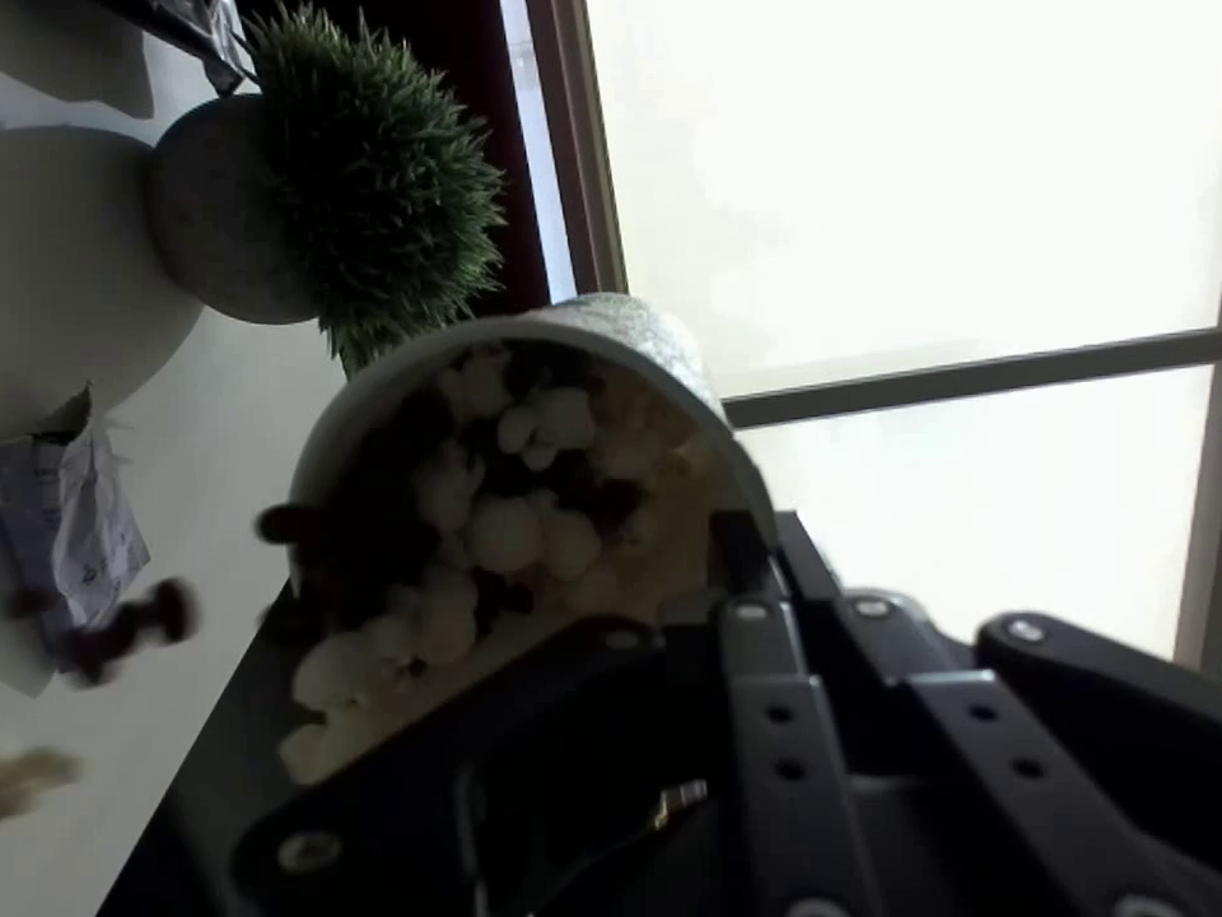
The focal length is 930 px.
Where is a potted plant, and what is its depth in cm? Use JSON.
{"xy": [322, 189], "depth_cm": 32.8}
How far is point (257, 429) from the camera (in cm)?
43.4
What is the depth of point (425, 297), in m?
0.362
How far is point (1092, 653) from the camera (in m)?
0.116
